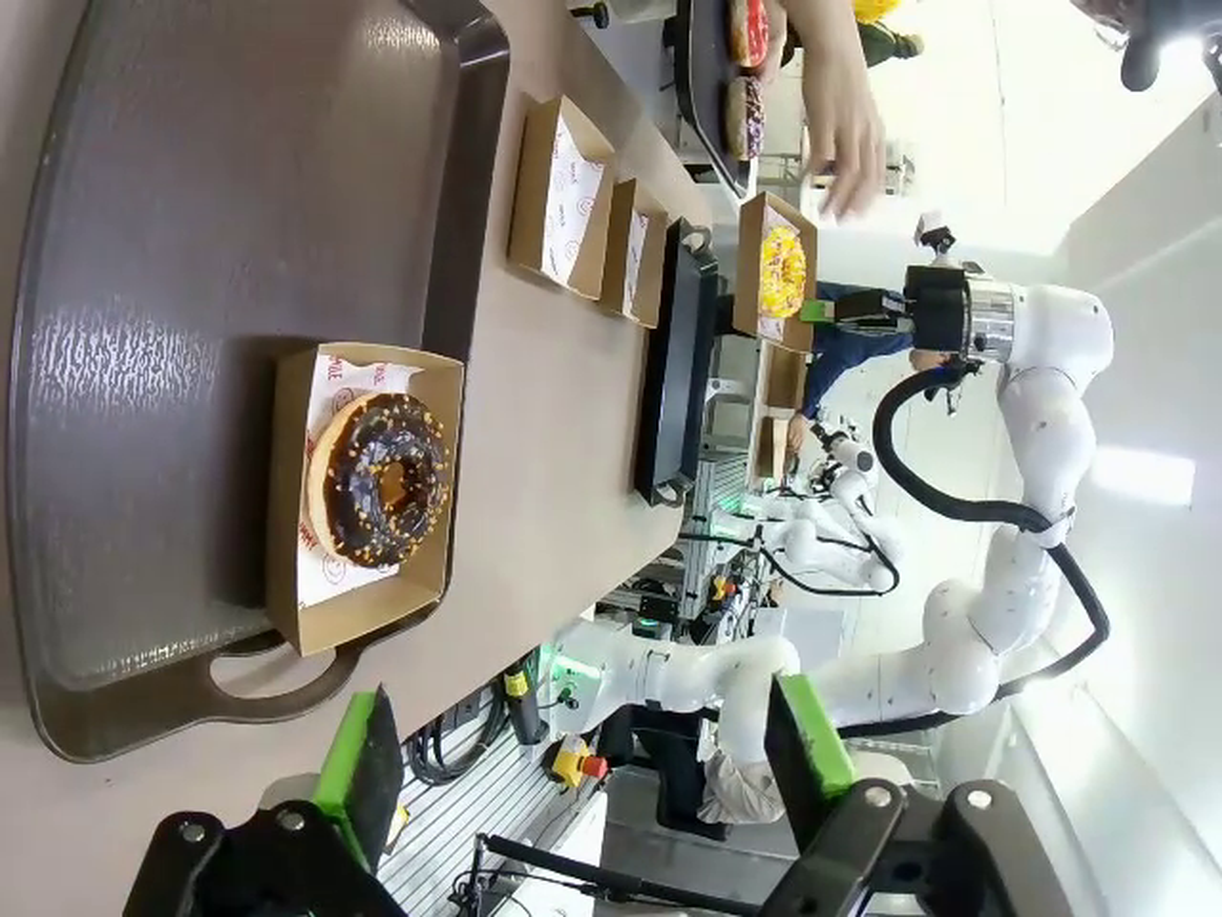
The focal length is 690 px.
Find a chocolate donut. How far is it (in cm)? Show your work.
Position in the image: (379, 467)
Opposite edges: (379, 394), (379, 566)
Span in the image = 566 - 394 = 172 px
Physical span ≈ 8.7 cm
Distance from the camera = focal length · physical span / span in the image = 690 · 8.7 / 172 = 34.9 cm
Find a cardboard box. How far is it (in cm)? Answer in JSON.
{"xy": [625, 199], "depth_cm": 65.4}
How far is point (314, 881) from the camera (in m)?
0.075
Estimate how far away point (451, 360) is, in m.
0.381
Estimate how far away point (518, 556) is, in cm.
58.8
